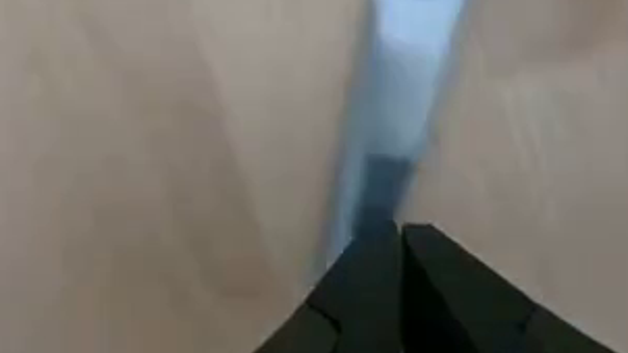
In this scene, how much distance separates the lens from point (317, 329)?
7.0cm

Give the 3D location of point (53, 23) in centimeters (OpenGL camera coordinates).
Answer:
(-4.4, 2.6, -11.2)

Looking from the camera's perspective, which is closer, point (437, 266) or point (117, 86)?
point (437, 266)

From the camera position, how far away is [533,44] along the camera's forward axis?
11.1 cm

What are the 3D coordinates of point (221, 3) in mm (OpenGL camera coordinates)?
(-16, 30, -112)

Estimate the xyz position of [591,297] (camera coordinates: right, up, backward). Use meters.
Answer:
(0.047, -0.021, -0.114)

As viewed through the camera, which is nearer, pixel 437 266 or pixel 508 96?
pixel 437 266

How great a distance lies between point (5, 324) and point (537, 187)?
9.2cm

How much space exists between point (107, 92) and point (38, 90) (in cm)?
1.1

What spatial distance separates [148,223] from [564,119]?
72 mm

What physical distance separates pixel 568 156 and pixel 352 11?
0.044 m

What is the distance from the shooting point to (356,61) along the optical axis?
0.110 meters

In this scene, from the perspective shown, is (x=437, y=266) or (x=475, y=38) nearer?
(x=437, y=266)

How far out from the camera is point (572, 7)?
11.1 cm

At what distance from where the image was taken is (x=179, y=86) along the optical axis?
11.3 centimetres

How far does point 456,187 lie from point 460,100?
0.015m

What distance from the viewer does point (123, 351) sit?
11.4 centimetres

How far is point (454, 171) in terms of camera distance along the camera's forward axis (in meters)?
0.112

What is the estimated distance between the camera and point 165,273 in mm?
114

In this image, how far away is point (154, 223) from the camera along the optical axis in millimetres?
114

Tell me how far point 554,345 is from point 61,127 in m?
0.085
